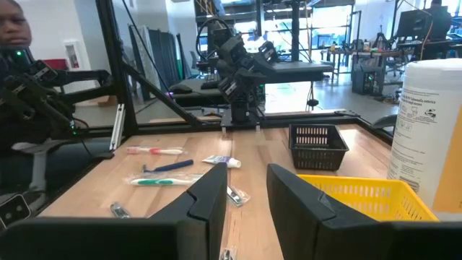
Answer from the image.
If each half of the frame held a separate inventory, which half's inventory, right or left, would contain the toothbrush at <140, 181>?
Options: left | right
left
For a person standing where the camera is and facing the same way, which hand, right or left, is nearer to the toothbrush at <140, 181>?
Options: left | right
left
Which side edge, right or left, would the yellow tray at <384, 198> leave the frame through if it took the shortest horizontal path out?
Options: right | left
right
